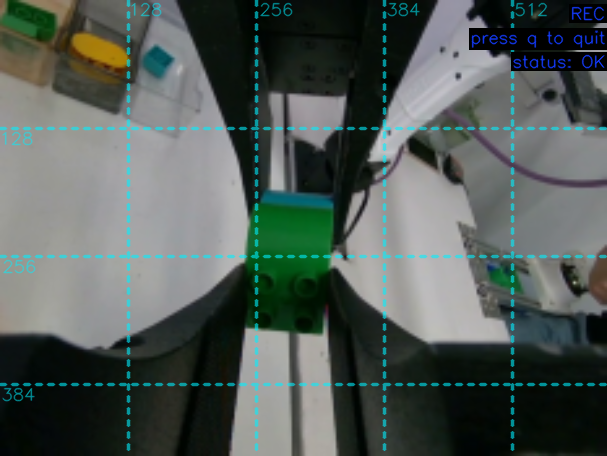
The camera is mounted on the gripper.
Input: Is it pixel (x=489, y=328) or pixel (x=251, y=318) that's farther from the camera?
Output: Pixel (x=489, y=328) is deeper.
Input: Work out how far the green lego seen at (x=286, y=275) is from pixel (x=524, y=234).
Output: Straight line: 171.9 centimeters.
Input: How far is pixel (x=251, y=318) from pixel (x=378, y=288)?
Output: They're about 52.6 centimeters apart.
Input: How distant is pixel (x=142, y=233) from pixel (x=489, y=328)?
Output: The distance is about 72.9 centimeters.
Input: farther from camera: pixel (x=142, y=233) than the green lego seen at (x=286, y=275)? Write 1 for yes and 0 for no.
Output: 1
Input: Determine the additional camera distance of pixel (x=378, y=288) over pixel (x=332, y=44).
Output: My estimate is 49.0 centimeters.
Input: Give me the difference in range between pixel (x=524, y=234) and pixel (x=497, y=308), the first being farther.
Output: 74.2 centimeters behind.
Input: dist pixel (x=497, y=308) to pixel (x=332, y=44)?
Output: It comes to 83.8 centimeters.
